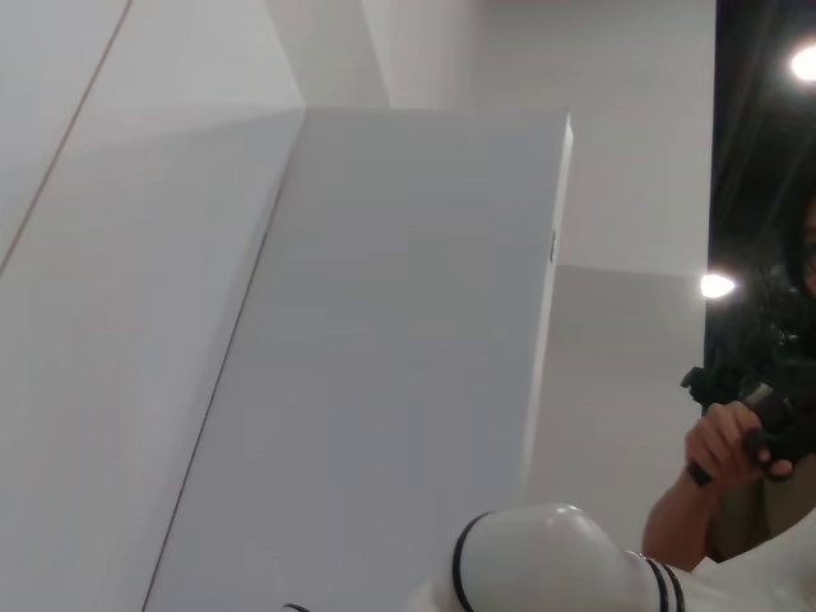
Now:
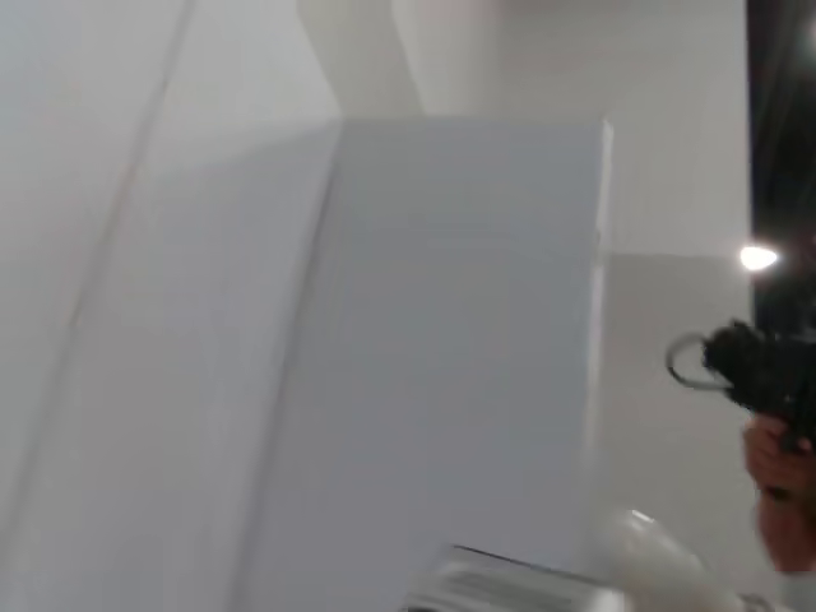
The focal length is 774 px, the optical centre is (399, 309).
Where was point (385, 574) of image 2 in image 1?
[318, 566]
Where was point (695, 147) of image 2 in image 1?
[659, 168]
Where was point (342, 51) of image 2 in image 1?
[308, 41]
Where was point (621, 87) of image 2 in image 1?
[590, 106]
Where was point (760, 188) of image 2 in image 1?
[722, 218]
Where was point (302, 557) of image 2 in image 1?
[234, 546]
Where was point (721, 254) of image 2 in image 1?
[678, 274]
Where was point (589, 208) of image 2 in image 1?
[546, 208]
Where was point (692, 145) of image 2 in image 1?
[656, 167]
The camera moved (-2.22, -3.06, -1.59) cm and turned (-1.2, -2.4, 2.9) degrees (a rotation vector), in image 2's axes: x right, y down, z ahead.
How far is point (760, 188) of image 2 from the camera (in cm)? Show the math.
In image 1: (722, 218)
Lens distortion: small
Corrected for the turn = (722, 218) rotated by (1.2, 2.4, -2.9) degrees = (756, 182)
Parallax in y = 182 − 188 = -6 px, too small to triangulate
Depth by eye ≈ 495.9 cm
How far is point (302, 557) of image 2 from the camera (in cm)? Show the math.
In image 1: (234, 546)
Lens distortion: small
Corrected for the turn = (234, 546) rotated by (1.2, 2.4, -2.9) degrees = (280, 534)
Parallax in y = 534 − 557 = -23 px
Pixels from centre = 534 − 309 = 225 px
Depth = (focal length × move down − pixels from centre × move ahead) ÷ parallax = (774 × (-3.06) − 225 × (-1.59)) ÷ (-23) = (-2368.44 − (-357.75)) ÷ (-23) = -2010.69 ÷ (-23) = 87.4 cm
